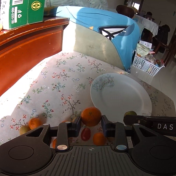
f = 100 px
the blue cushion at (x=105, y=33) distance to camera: 34.7cm
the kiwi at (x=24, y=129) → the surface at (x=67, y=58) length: 32.3cm
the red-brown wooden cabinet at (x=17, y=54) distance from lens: 24.9cm
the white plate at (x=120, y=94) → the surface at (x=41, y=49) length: 33.1cm
